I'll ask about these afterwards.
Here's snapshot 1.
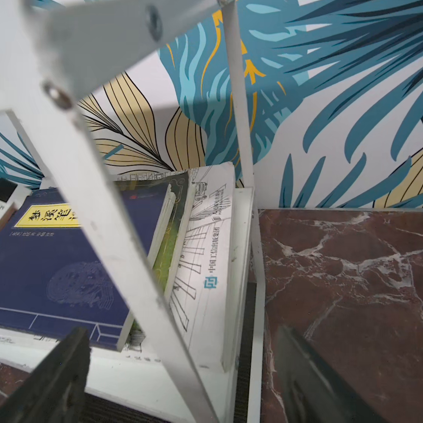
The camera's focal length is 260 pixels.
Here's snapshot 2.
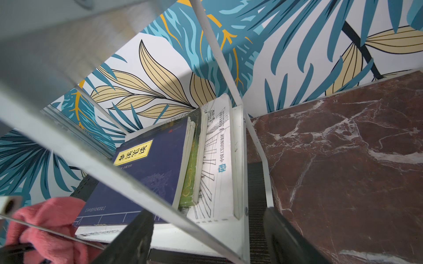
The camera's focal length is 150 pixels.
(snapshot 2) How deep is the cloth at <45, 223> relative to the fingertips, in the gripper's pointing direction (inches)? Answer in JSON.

{"answer_in": 3.4}

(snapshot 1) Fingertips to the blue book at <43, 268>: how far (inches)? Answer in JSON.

{"answer_in": 6.4}

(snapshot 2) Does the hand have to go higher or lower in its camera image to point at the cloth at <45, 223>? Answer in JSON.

{"answer": "down"}

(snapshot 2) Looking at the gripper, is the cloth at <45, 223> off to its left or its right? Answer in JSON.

{"answer": "left"}

